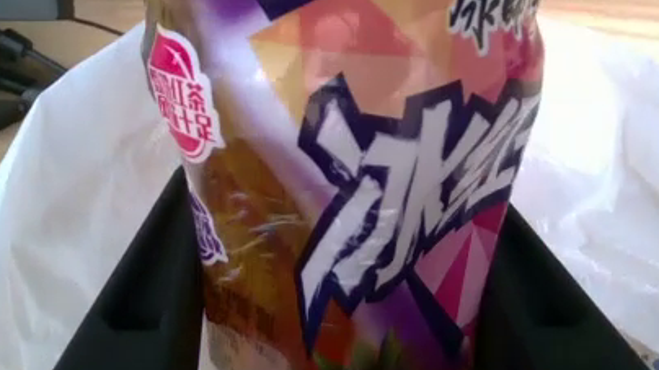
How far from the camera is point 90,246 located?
15.1 centimetres

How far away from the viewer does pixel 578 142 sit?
0.208 metres

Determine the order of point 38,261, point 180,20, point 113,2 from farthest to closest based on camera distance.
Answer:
point 113,2 → point 38,261 → point 180,20

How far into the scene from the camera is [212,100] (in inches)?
2.52

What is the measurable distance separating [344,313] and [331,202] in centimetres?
1.8

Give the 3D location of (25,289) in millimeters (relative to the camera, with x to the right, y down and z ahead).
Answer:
(-73, 25, 122)

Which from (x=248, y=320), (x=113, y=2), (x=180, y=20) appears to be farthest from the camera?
(x=113, y=2)

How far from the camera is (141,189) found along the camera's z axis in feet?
0.584

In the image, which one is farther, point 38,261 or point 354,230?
point 38,261

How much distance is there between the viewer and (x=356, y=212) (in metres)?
0.067

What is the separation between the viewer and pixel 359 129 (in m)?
0.062

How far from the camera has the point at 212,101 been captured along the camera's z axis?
6.4 cm

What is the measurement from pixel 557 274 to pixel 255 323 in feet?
0.162

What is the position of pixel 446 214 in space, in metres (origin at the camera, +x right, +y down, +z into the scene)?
(0.015, 0.004, 0.071)

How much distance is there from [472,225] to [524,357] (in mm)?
20

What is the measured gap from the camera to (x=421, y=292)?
0.077m

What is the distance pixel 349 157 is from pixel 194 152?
0.071 ft

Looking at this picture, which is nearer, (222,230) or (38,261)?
(222,230)

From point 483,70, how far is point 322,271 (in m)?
0.032

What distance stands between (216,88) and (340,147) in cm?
1.6

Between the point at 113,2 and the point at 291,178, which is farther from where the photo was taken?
the point at 113,2

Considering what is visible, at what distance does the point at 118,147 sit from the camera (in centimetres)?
16.4

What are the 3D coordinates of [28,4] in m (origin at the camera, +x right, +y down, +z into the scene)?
(-0.179, -0.108, 0.305)
